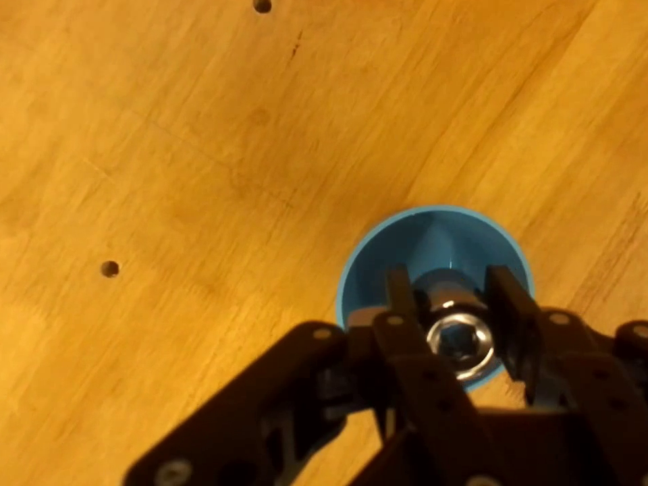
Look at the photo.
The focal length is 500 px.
Tell me how far into the scene pixel (94, 387) sits, measured from the camera. Measure in m. 0.290 meters
Depth of pixel (0, 210) from the viewer? Measure in m. 0.276 meters
If I'm looking through this camera, how far away is pixel (72, 342)? Measure in m. 0.286 meters
What distance is pixel (314, 366) from the camera at? Measure in m. 0.107 meters
